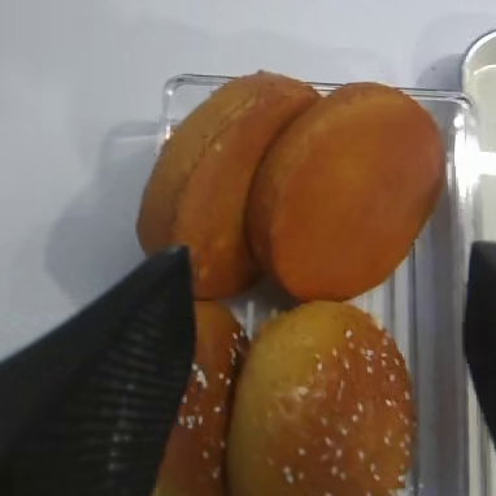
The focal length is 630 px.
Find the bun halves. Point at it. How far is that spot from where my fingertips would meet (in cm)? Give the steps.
Where the fingertips would meet: pixel (328, 314), depth ≈ 12.1 cm
Bun halves: pixel (347, 188), depth ≈ 25.2 cm
Forward = object depth - fingertip depth = 25.2 - 12.1 = 13.1 cm
Right of the fingertips ≈ 0.8 cm
Down from the fingertips ≈ -2.0 cm
Straight-line distance = √(forward² + right² + down²) = √(13.1² + 0.8² + (-2.0)²) = 13.3 cm
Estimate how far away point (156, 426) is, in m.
0.100
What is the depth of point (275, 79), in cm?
24.4
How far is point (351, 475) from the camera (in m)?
0.235
